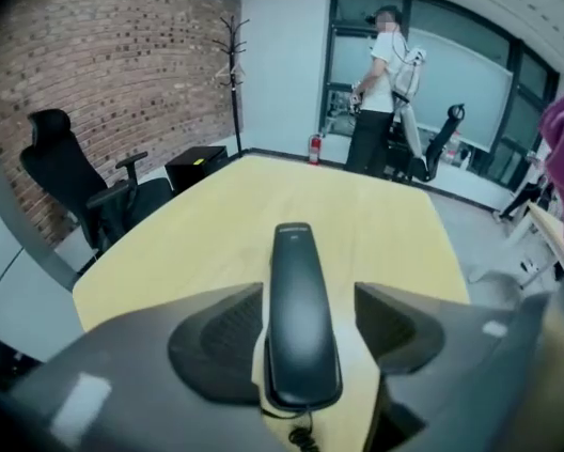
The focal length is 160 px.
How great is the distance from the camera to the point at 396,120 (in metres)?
1.47

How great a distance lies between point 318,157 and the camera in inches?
76.90

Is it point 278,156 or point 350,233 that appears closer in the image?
point 350,233

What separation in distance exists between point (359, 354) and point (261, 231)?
0.22m

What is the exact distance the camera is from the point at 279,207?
12.59 inches

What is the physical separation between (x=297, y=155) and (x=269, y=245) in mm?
2300

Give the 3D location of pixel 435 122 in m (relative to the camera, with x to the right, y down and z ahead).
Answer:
(1.919, -1.291, 1.234)

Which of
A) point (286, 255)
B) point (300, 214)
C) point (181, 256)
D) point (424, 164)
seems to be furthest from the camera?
point (424, 164)

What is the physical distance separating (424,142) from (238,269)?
2541mm

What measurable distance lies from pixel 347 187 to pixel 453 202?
2348 mm

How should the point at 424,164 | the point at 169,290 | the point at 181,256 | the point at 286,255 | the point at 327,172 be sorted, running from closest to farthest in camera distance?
the point at 286,255
the point at 169,290
the point at 181,256
the point at 327,172
the point at 424,164

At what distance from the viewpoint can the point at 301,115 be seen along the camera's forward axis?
1.83 metres

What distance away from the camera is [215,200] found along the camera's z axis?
0.35m

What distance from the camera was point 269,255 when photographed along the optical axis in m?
0.23

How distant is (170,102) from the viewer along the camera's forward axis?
1162 millimetres

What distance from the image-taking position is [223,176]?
433 mm

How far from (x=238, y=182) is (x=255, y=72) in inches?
90.41

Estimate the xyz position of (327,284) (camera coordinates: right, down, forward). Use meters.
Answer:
(0.056, 0.076, 0.196)

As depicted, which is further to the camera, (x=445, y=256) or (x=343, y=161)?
(x=343, y=161)

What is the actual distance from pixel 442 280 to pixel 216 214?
1.349 feet

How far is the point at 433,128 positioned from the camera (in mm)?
1300

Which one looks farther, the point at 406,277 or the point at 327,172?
the point at 327,172

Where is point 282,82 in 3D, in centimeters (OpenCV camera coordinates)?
(-5.3, -181.6, 160.7)
